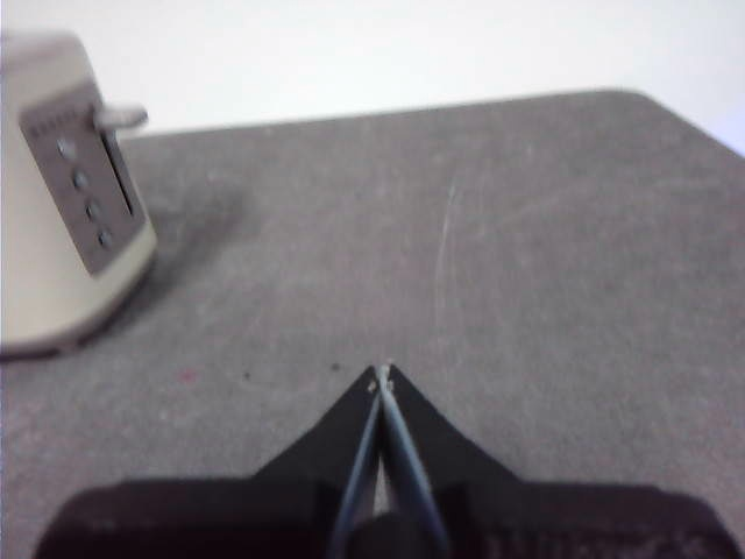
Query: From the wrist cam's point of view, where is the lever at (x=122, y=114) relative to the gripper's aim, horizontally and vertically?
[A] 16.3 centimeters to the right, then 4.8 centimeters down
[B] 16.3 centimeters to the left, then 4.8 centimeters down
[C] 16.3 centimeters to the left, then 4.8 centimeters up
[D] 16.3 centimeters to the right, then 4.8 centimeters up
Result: [C] 16.3 centimeters to the left, then 4.8 centimeters up
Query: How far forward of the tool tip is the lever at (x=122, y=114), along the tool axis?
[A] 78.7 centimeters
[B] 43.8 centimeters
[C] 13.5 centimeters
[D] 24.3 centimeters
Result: [D] 24.3 centimeters
